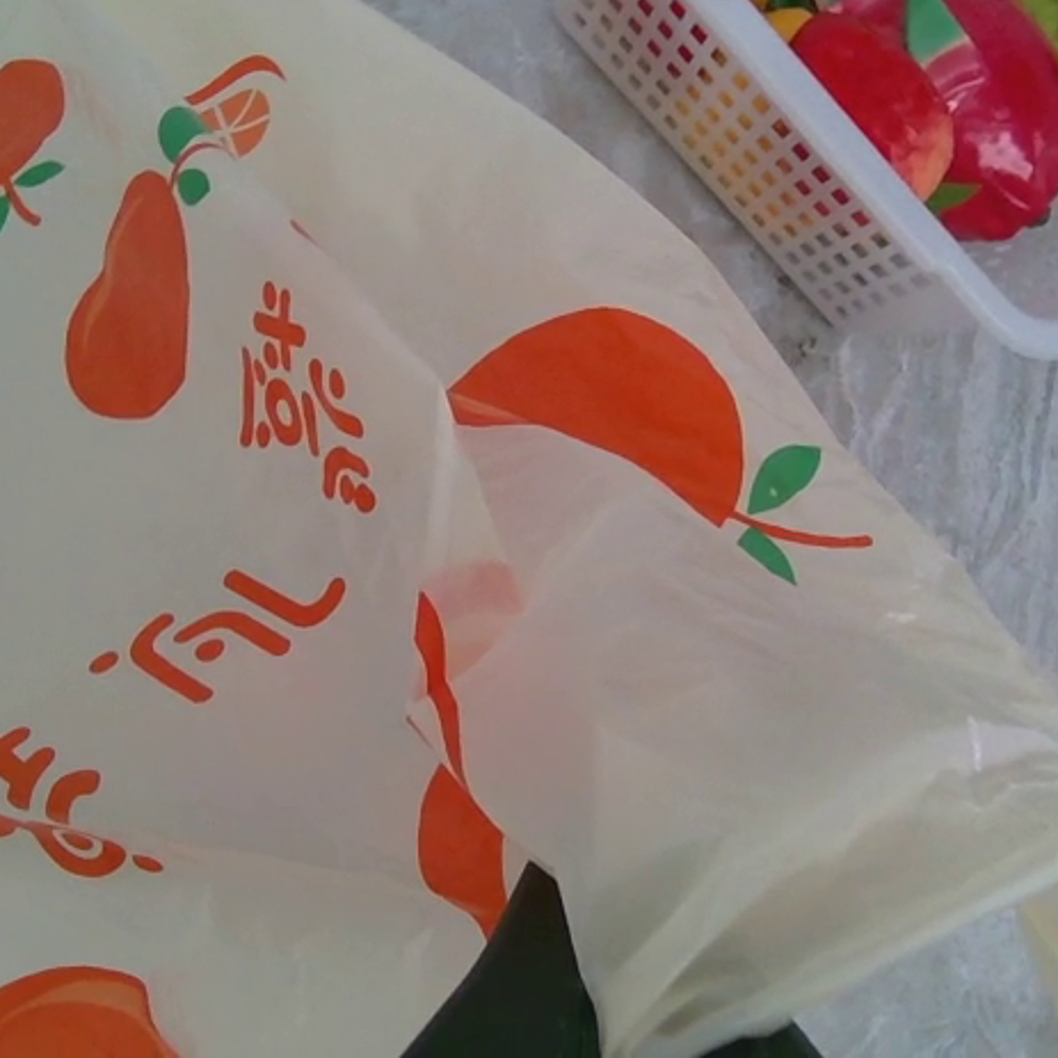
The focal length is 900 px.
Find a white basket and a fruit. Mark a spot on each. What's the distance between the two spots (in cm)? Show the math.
White basket: at (668, 28), depth ≈ 29.8 cm
Fruit: at (129, 321), depth ≈ 22.5 cm
Offset across the image ≈ 18.2 cm
Depth offset = 29.8 − 22.5 = 7.3 cm
Straight-line distance = √(offset across the image² + depth offset²) = √(18.2² + 7.3²) = 19.6 cm
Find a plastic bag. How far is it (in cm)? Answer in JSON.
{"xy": [503, 446], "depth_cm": 15.4}
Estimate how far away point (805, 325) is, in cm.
39.1
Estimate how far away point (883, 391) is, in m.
0.40
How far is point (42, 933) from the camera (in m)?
0.20
